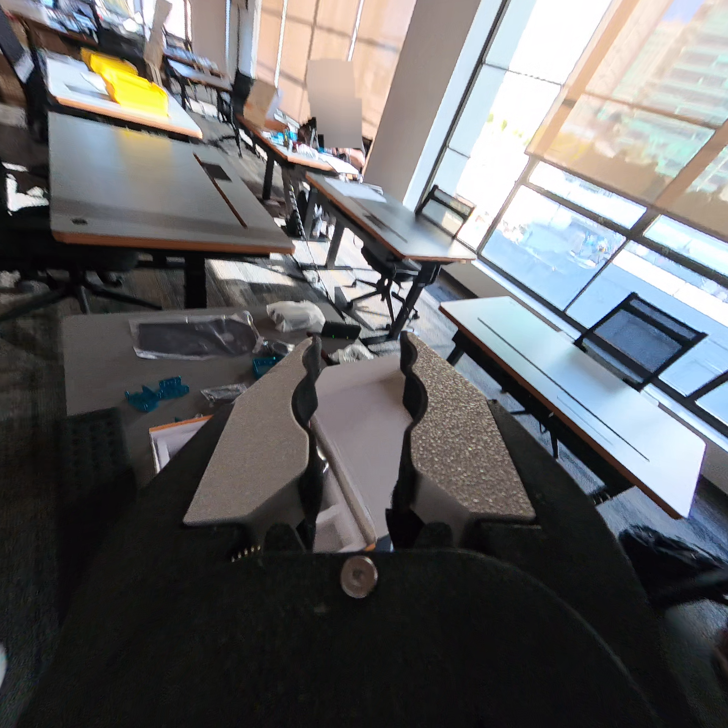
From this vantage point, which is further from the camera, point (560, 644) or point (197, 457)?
point (197, 457)

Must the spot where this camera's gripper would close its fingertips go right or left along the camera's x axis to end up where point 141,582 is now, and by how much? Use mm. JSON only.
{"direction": "left", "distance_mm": 37}

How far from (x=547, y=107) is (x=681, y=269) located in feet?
6.469

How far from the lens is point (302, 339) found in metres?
0.979

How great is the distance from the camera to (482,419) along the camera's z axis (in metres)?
0.087

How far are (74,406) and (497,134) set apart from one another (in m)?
4.332

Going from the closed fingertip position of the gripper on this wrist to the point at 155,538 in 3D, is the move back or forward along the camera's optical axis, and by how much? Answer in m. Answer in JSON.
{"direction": "back", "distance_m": 0.094}

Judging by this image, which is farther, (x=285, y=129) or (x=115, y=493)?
(x=285, y=129)

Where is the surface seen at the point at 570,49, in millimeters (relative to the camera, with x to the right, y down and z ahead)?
(1862, -2840, 2754)

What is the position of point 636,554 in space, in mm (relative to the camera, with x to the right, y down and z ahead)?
(1404, 982, 1574)

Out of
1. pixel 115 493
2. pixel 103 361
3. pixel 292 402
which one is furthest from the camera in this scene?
pixel 103 361

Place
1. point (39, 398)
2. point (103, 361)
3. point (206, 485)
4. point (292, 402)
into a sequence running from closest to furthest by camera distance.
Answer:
point (206, 485), point (292, 402), point (103, 361), point (39, 398)

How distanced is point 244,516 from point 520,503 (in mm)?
58

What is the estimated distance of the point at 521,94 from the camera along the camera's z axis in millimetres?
3135

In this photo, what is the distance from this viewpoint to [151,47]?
2409mm

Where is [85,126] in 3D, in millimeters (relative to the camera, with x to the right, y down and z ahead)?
(-1372, -1174, 1507)

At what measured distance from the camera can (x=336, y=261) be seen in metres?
3.124

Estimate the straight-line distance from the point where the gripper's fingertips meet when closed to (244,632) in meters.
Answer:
0.122

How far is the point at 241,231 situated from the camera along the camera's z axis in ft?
4.076

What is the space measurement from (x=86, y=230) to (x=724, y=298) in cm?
386.0

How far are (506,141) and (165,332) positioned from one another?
4.008 metres

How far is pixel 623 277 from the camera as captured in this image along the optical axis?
2768mm

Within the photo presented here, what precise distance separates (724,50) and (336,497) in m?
3.844

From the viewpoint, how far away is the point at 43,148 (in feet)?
9.122

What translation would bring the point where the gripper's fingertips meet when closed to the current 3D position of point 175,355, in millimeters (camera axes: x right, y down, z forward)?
(-468, -7, 608)

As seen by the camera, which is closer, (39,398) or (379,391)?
(379,391)

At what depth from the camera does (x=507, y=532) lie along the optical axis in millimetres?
60
